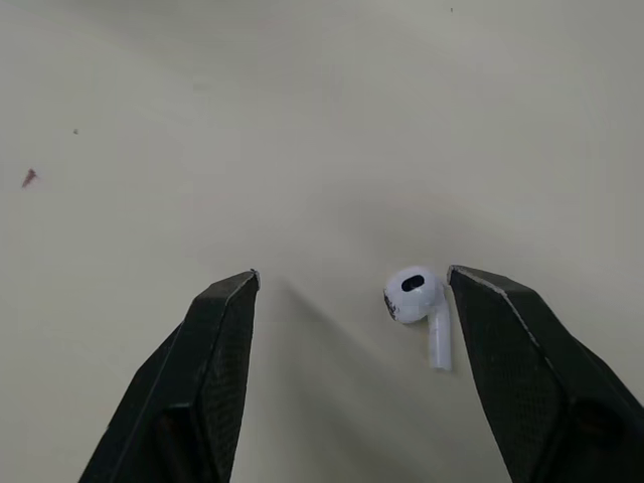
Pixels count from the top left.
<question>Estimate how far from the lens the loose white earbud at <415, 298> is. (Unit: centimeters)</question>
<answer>About 10.8 centimeters.</answer>
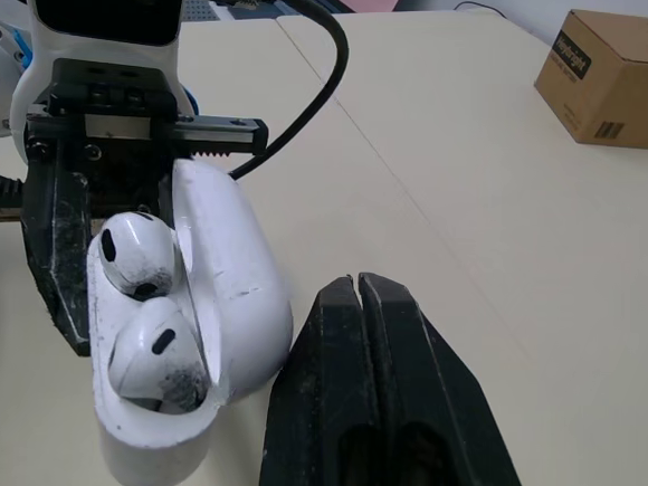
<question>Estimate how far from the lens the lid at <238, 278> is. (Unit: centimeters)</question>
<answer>About 7.2 centimeters.</answer>
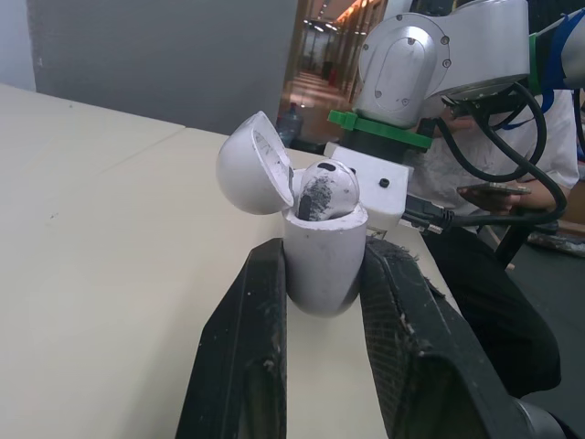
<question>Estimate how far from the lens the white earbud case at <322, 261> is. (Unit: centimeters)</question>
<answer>About 7.9 centimeters.</answer>
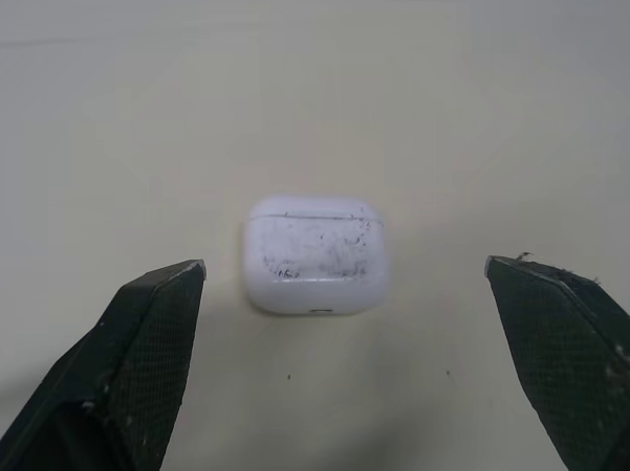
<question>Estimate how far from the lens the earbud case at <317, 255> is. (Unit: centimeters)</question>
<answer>About 13.6 centimeters.</answer>
